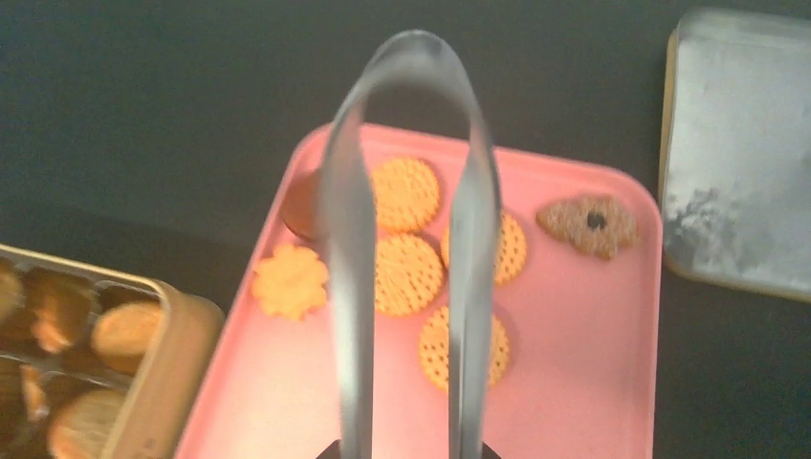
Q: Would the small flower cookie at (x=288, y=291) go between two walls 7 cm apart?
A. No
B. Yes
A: B
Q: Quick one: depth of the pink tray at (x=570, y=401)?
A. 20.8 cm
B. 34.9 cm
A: A
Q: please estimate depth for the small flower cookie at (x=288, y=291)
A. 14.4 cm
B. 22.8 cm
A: B
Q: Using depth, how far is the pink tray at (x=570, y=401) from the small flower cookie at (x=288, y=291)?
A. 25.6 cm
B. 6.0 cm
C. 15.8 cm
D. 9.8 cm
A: C
